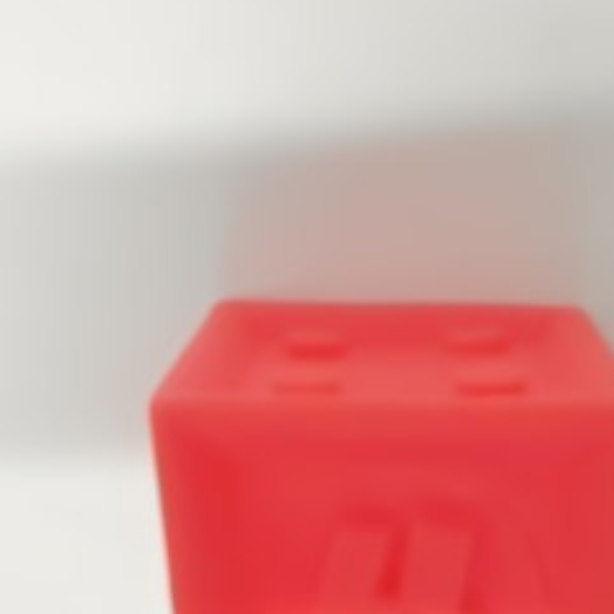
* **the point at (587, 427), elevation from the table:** 2.0 inches.
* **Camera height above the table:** 7.2 inches.
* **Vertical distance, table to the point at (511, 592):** 2.0 inches.
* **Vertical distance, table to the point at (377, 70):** 0.0 inches.
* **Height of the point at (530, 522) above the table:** 2.0 inches.
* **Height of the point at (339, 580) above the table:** 2.1 inches.
